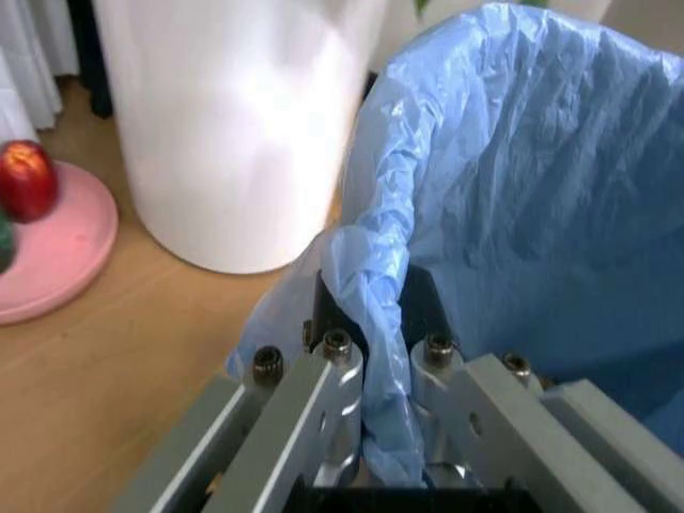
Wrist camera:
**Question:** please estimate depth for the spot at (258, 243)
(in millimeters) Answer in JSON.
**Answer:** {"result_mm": 482}

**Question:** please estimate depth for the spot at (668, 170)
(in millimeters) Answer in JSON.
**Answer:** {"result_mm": 156}

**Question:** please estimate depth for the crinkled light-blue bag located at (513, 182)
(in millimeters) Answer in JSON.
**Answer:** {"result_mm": 183}

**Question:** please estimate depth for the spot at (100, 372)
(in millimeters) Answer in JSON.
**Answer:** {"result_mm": 389}

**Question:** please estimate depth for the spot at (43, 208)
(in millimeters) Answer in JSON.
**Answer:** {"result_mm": 455}

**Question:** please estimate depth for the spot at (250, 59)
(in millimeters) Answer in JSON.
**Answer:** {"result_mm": 338}

